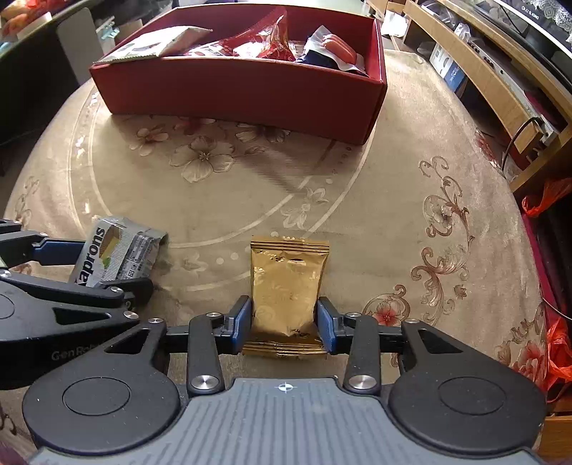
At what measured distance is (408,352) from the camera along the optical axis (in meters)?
0.073

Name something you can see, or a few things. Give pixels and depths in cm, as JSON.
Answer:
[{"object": "gold pack", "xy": [286, 286], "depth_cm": 14.1}]

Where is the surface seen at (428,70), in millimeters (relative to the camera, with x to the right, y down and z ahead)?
(208, -248, 287)

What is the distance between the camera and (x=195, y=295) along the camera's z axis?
0.162 metres

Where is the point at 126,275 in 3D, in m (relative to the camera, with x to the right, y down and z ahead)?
(-0.101, 0.021, 0.147)

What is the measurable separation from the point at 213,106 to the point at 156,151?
63 mm

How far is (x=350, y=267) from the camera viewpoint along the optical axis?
173 millimetres

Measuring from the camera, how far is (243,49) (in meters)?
0.212

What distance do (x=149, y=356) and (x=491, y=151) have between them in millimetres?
351

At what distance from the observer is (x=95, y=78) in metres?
0.179

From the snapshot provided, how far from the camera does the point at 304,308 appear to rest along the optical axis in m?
0.135

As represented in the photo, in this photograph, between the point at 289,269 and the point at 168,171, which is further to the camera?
the point at 168,171

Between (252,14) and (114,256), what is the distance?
12.64 inches

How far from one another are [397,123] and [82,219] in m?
0.303

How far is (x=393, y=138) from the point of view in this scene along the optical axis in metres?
0.221

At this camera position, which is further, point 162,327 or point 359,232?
point 359,232

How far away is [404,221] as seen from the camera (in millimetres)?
188

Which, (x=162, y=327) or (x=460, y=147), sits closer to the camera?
(x=162, y=327)
